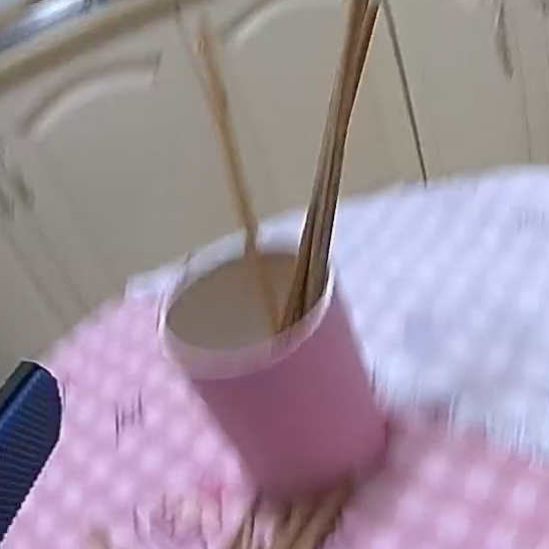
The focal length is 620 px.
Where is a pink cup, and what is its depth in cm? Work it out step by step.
Location: (290, 400)
Edges: (202, 400), (357, 344)
Span in pixels = √((357 - 202)² + (400 - 344)²) = 165 px
Physical span ≈ 7.1 cm
Distance = focal length × physical span / span in pixels = 620 × 7.1 / 165 = 26.7 cm
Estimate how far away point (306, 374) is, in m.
0.243
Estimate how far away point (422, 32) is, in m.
1.226
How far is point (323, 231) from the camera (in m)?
0.263
